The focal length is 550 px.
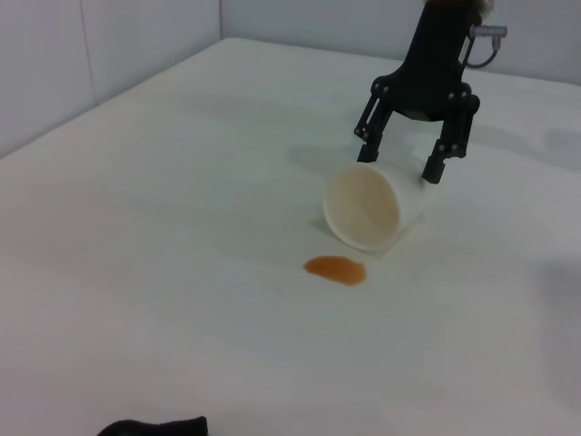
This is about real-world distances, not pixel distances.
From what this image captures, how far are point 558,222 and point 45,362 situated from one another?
431mm

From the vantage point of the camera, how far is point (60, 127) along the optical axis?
1.981 ft

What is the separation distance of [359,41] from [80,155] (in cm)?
54.3

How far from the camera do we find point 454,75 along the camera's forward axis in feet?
1.438

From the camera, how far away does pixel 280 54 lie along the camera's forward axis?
910mm

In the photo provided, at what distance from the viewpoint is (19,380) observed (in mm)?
311

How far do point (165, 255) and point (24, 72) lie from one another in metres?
0.266

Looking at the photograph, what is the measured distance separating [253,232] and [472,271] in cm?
17.4

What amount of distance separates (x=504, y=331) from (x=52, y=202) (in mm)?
369

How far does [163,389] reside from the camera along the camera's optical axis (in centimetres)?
31.2

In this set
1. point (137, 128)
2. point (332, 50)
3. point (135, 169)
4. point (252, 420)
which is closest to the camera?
point (252, 420)

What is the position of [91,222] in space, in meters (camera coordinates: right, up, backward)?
(-0.156, -0.002, -0.450)

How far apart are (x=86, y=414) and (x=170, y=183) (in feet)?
0.852

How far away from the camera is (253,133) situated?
628 mm

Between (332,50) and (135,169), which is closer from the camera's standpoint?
(135,169)

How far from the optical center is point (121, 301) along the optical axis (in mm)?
372

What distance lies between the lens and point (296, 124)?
657 mm

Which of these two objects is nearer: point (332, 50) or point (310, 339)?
point (310, 339)

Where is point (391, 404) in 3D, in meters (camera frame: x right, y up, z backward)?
(0.060, -0.104, -0.313)

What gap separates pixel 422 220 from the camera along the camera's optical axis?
489 mm

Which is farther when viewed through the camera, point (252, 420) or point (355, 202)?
point (355, 202)

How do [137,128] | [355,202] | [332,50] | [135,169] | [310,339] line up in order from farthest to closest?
[332,50], [137,128], [135,169], [355,202], [310,339]

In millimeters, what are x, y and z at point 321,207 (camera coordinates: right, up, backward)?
(34, 12, -496)
